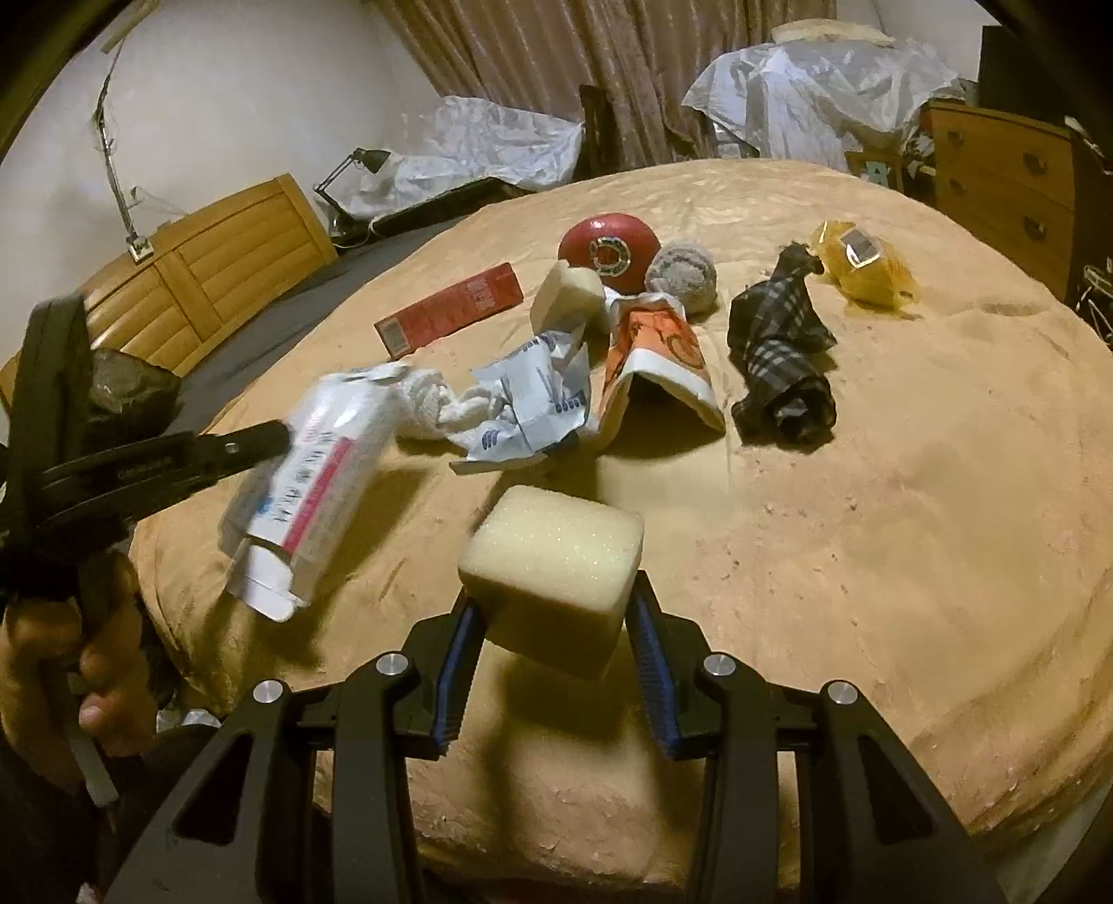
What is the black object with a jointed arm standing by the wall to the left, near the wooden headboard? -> It is a desk lamp.
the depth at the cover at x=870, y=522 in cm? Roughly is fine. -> Roughly 13 centimeters.
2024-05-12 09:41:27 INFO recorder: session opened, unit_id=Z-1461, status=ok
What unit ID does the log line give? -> The unit ID in the log line is Z-1461.
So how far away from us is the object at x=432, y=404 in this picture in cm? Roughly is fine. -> That's 23 centimeters.
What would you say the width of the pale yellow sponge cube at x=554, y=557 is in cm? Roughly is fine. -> 4 centimeters wide.
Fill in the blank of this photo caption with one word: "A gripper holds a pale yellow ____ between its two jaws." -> Sponge
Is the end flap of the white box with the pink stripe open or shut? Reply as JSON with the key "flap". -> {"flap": "open"}
